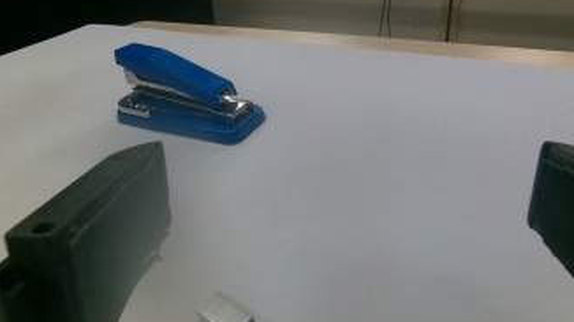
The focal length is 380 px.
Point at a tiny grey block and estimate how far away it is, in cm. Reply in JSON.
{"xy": [229, 319], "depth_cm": 16.7}
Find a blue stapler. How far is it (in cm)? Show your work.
Location: (182, 101)
Endpoints: (180, 133), (194, 64)
Span in the image = sqrt((194 - 180)^2 + (133 - 64)^2) = 70 px
True span: about 5.7 cm
Depth = focal length * true span / span in the image = 380 * 5.7 / 70 = 30.9 cm
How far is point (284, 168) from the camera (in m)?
0.26
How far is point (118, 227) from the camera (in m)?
0.07
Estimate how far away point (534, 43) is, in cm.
136.1
